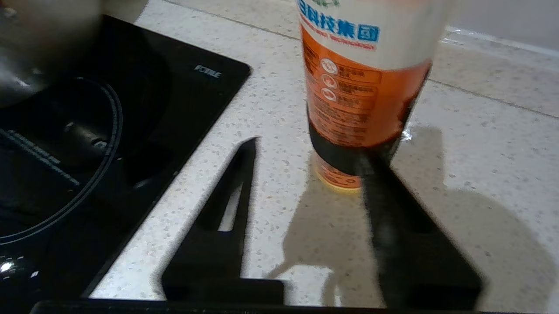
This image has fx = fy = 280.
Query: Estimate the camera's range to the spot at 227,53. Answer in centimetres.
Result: That's 26.9 cm.
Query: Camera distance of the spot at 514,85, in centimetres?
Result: Roughly 21.5 cm from the viewpoint.
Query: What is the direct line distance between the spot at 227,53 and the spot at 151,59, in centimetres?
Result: Just about 7.9 cm.
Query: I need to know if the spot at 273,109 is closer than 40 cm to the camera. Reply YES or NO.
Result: YES
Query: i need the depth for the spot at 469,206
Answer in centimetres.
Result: About 18.6 cm from the camera.
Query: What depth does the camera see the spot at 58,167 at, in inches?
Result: The spot at 58,167 sits about 9.1 in away.
